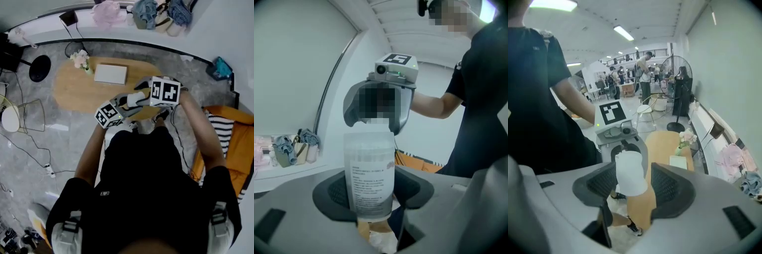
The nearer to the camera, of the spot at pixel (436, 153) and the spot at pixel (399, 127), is the spot at pixel (399, 127).
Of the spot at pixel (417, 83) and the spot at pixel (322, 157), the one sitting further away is the spot at pixel (417, 83).
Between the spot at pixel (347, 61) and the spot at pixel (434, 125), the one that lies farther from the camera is the spot at pixel (434, 125).
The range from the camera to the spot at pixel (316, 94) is 0.730 meters.
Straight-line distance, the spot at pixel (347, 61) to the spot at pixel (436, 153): 2.178 meters.
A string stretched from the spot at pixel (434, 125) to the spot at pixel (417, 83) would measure 1.010 meters.
